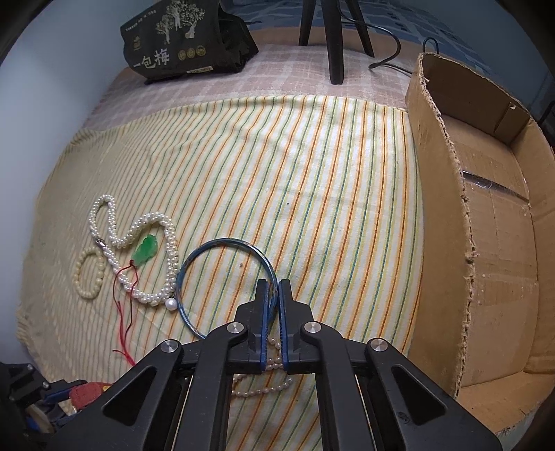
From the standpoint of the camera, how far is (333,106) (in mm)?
160

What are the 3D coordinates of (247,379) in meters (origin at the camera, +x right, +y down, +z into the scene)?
(-0.016, 0.092, 0.108)

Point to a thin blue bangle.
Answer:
(222,243)

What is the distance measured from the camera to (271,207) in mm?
142

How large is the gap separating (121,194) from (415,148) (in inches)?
11.07

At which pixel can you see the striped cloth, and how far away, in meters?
(295, 173), 0.147 meters

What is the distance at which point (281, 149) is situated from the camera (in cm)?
15.6

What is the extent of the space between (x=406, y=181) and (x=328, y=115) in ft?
0.277

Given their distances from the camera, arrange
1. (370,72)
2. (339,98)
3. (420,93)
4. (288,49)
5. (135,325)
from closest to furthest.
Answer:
1. (420,93)
2. (135,325)
3. (339,98)
4. (370,72)
5. (288,49)

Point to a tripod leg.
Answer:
(334, 41)

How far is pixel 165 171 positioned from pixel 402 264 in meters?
0.204

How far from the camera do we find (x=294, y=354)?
6.9 cm

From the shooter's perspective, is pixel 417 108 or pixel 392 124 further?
pixel 392 124

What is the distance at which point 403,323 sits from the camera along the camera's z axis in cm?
10.1

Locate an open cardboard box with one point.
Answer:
(485, 215)

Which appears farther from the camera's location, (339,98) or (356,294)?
(339,98)

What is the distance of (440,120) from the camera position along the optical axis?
7.2 cm

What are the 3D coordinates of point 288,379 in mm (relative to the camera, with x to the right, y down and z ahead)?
(9, 88, 104)

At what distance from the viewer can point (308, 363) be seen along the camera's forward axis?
6.6 centimetres

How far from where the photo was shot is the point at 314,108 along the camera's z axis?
0.163 metres

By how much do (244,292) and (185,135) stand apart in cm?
16.2
